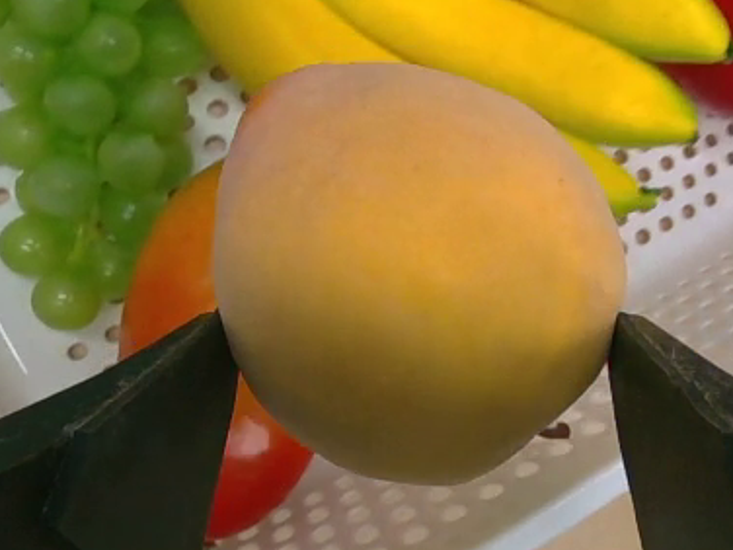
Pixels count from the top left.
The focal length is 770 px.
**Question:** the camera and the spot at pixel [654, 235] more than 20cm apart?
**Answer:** yes

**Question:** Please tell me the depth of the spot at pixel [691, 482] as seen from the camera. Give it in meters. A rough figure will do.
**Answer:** 0.10m

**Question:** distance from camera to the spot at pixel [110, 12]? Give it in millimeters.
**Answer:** 213mm

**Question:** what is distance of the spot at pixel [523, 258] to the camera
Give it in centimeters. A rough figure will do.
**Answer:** 11cm

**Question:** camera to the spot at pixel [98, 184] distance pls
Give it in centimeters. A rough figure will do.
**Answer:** 22cm

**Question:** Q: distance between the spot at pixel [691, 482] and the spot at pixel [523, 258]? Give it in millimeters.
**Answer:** 39mm

